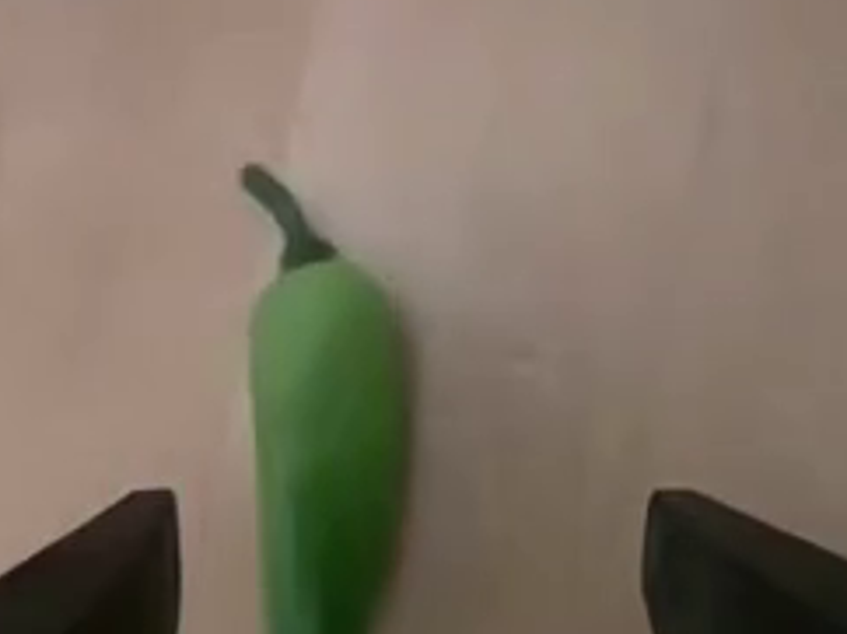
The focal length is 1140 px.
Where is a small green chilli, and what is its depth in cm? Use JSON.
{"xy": [327, 450], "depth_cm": 12.9}
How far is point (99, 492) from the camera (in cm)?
14.0
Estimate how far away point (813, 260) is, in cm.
12.7
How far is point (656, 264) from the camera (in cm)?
13.0
